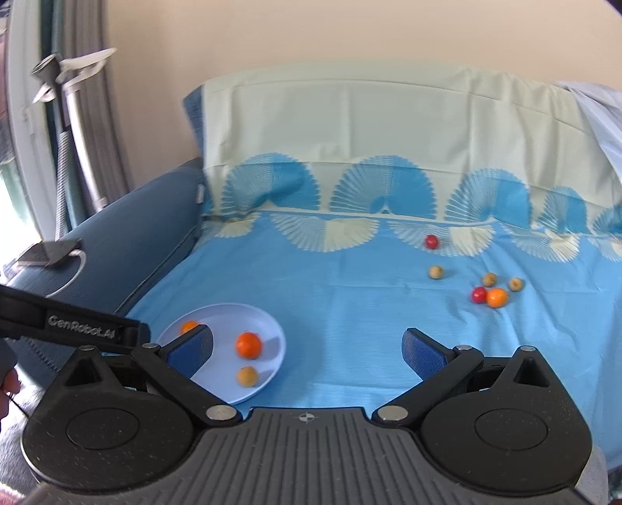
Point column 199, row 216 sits 725 millimeters from the camera.
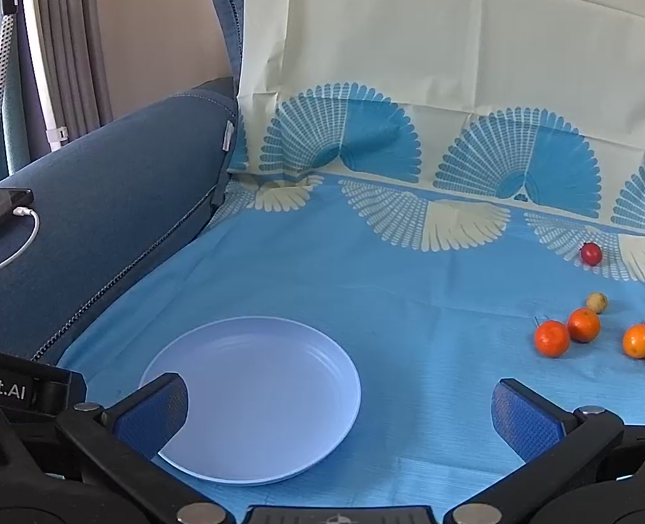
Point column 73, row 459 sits 75 millimeters from the camera.
